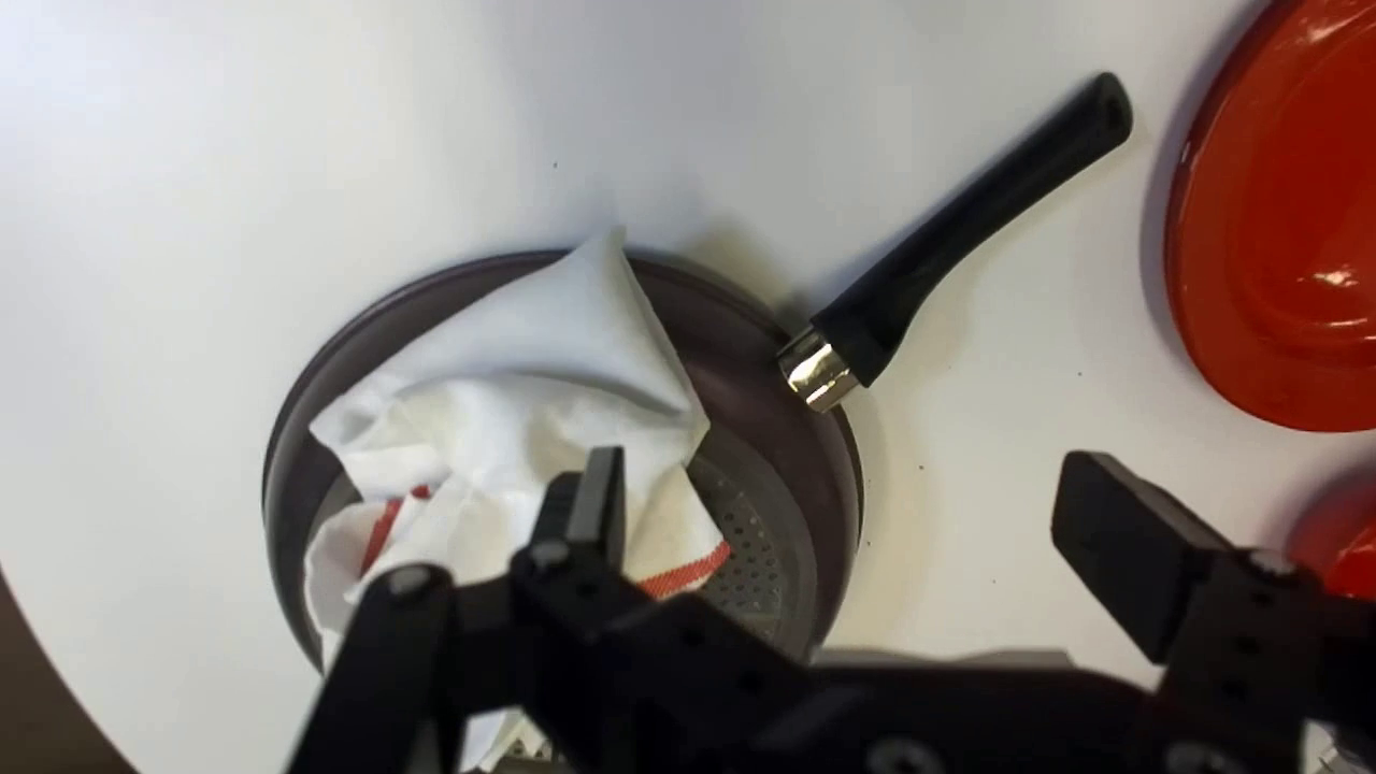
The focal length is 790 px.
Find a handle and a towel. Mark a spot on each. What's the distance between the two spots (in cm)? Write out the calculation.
Handle: at (968, 219), depth ≈ 35.0 cm
Towel: at (536, 419), depth ≈ 28.2 cm
Gap in the image plane ≈ 19.8 cm
Depth gap = 35.0 - 28.2 = 6.8 cm
Straight-line distance = √(gap in the image plane² + depth gap²) = √(19.8² + 6.8²) = 20.9 cm
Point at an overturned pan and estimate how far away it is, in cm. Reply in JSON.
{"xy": [751, 419], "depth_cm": 33.7}
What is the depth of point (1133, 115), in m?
0.371
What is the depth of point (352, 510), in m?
0.316
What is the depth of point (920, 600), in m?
0.464
